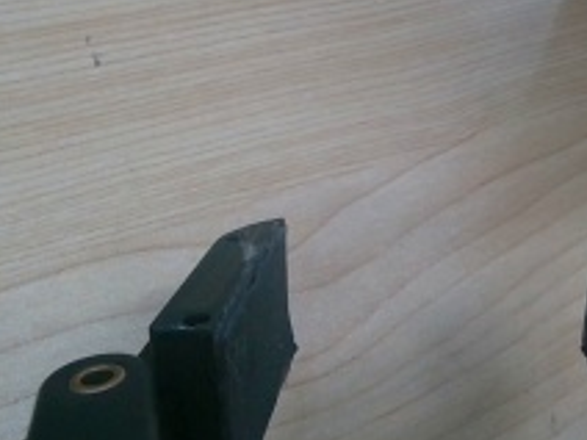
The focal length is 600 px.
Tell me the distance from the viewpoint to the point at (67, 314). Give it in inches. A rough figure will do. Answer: 5 in
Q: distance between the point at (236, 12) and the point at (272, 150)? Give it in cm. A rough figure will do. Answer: 5 cm
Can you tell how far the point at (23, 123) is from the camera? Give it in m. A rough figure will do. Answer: 0.16 m
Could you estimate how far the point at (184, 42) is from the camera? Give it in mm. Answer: 170 mm
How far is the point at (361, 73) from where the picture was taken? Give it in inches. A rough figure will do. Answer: 6 in
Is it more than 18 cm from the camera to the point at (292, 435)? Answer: No
